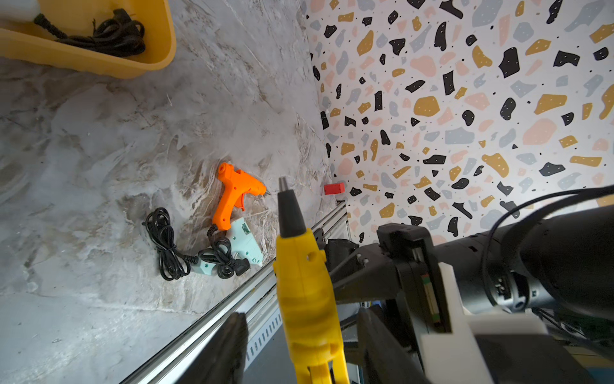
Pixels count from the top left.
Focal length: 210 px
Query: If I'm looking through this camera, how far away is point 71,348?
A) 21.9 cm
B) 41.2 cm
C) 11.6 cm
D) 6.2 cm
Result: A)
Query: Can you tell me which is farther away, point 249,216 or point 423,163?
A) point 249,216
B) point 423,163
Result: B)
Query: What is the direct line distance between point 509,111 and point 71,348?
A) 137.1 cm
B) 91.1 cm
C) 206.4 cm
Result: B)
